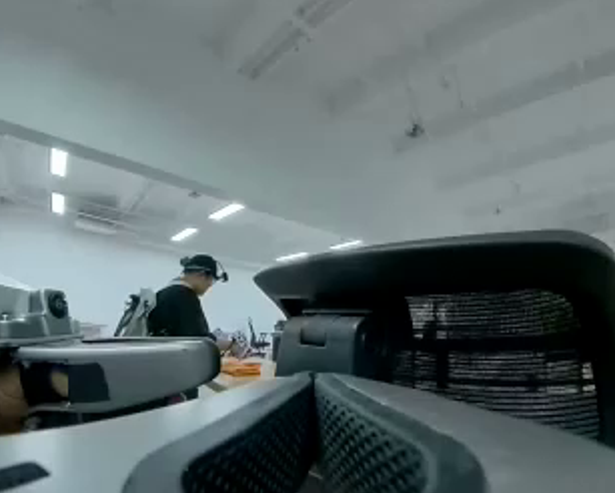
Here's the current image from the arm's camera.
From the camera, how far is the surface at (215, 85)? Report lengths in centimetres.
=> 297.8 centimetres, roughly.
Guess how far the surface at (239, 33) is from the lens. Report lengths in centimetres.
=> I'd estimate 274.5 centimetres.
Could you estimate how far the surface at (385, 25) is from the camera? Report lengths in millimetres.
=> 2741 millimetres from the camera.
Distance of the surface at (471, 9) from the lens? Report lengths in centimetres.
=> Depth: 243.3 centimetres.
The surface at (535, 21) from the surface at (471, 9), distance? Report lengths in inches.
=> Approximately 33.5 inches.
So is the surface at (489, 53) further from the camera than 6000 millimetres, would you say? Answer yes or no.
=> No.
